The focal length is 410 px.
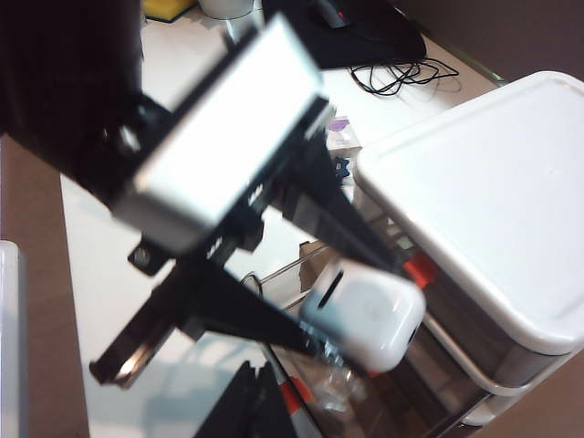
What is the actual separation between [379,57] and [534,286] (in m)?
0.660

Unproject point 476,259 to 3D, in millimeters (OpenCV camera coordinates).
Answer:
(78, 18, 180)

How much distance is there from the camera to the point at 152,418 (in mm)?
374

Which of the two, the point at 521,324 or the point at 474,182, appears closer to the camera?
the point at 521,324

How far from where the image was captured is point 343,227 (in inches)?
7.08

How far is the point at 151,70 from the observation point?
0.771 metres

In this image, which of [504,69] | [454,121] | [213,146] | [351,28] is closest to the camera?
[213,146]

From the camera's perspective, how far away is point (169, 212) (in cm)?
10.4

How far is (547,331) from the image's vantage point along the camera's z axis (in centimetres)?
15.6

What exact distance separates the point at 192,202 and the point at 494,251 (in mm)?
138

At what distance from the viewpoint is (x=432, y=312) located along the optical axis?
217 millimetres

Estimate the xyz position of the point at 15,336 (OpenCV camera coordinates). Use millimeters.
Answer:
(-290, 122, 429)

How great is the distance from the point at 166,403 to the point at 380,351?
0.284m

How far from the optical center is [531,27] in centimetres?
60.6

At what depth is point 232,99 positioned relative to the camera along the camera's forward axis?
0.108 metres

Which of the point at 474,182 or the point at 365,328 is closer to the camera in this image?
the point at 365,328

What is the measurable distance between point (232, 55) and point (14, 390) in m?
0.426

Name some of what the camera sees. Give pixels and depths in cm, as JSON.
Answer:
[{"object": "earphone case", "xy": [365, 315], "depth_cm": 17.9}]
